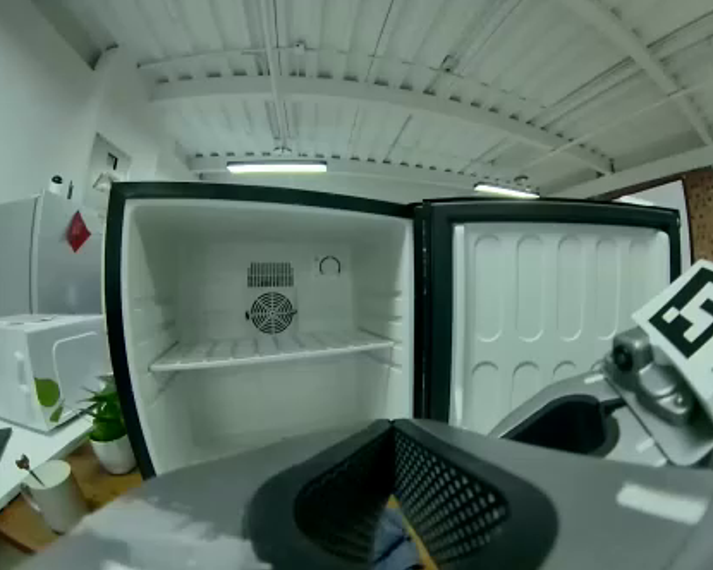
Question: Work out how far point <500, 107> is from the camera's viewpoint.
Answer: Looks like 83.2 inches.

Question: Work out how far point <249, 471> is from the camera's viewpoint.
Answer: Looks like 2.6 inches.

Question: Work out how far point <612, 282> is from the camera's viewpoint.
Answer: Looks like 10.6 inches.

